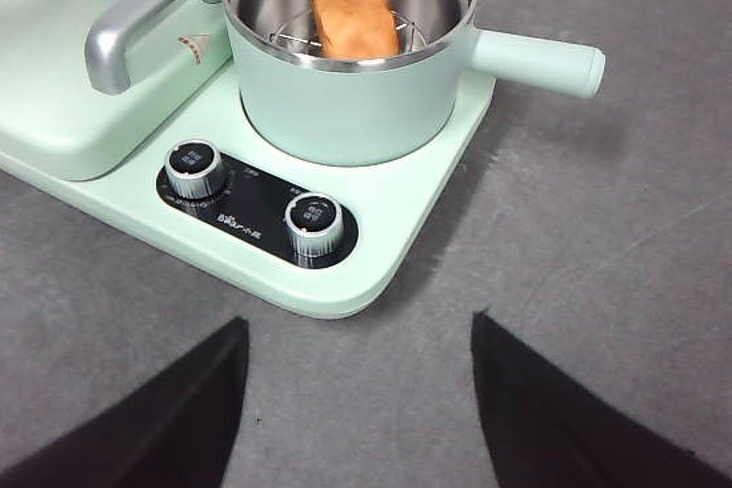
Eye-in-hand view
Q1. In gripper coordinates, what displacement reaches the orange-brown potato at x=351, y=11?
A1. 0.005 meters to the left; 0.042 meters up; 0.271 meters forward

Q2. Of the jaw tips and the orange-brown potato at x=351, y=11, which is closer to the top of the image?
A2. the orange-brown potato at x=351, y=11

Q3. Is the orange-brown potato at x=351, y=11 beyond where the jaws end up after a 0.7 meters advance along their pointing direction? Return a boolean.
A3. false

